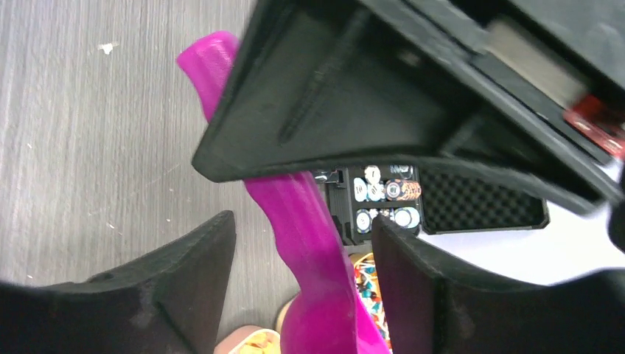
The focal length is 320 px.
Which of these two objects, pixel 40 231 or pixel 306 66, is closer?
pixel 306 66

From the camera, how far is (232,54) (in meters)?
0.11

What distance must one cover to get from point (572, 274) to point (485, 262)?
134 millimetres

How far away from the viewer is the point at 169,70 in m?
0.39

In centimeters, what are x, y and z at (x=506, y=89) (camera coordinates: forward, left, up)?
(7.5, -4.7, 2.2)

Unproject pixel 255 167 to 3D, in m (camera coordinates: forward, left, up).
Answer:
(0.112, 0.019, 0.005)

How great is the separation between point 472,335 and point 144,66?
1.353ft

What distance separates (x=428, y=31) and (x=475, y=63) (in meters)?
0.01

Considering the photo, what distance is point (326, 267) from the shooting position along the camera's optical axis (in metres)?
0.13

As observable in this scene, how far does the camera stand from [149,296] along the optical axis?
0.07 metres

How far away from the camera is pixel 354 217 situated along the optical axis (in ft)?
1.65

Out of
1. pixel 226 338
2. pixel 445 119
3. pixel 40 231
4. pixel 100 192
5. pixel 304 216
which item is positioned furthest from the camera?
pixel 226 338

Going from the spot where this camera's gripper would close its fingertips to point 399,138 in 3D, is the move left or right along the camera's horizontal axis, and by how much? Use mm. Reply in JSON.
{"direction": "right", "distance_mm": 30}

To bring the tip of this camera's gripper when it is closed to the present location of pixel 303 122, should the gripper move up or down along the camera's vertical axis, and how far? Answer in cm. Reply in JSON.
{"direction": "up", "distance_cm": 3.7}

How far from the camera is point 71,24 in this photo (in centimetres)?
32.3

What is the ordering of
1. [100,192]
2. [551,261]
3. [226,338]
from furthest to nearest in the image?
[551,261], [226,338], [100,192]

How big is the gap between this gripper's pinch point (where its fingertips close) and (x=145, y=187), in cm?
26.6

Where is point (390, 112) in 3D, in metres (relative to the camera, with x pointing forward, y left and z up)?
(0.091, -0.023, 0.020)

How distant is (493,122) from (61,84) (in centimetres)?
37.8

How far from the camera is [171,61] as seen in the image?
390mm

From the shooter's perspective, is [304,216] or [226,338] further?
[226,338]

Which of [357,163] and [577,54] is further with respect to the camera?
[357,163]

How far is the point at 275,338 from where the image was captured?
39.2cm

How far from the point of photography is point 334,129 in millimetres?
99

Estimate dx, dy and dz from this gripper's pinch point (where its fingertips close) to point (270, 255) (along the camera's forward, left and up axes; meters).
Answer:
(0.295, 0.051, -0.086)

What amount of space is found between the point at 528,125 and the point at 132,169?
361mm

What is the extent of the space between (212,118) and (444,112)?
0.07 metres
